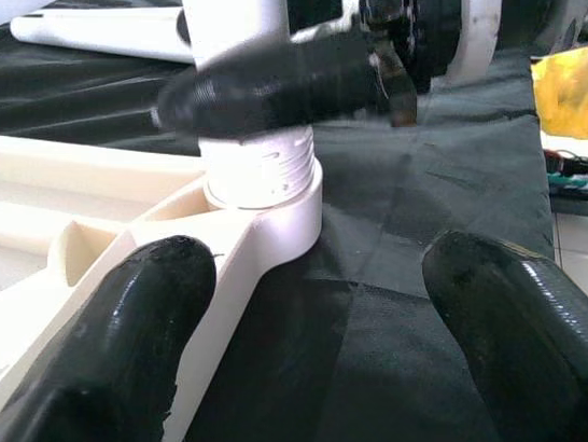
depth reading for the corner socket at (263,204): 21.8 cm
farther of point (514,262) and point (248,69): Point (248,69)
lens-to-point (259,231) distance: 22.1 cm
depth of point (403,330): 20.1 cm
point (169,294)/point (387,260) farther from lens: Point (387,260)
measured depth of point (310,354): 19.8 cm
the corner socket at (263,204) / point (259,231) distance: 1.4 cm
